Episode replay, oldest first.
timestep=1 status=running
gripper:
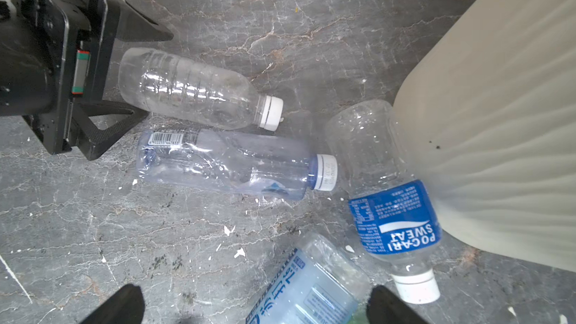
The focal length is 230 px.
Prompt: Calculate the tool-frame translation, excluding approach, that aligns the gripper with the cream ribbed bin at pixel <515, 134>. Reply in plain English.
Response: 5.8 inches to the right and 1.6 inches up to line up with the cream ribbed bin at pixel <515, 134>.

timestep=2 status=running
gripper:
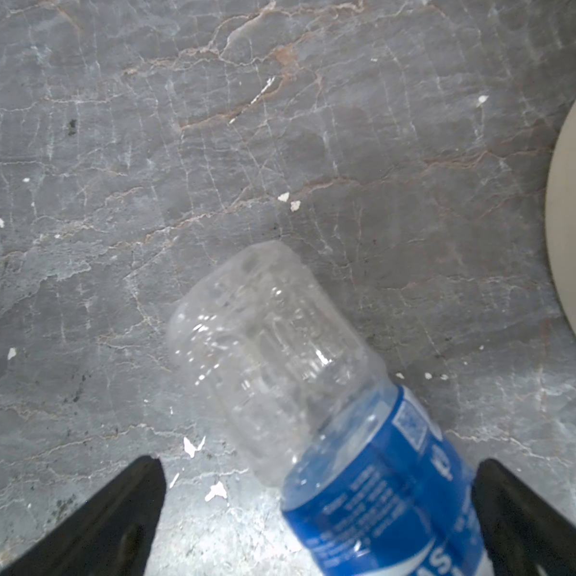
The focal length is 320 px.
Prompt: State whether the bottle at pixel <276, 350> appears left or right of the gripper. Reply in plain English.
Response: Pretty sure it's left.

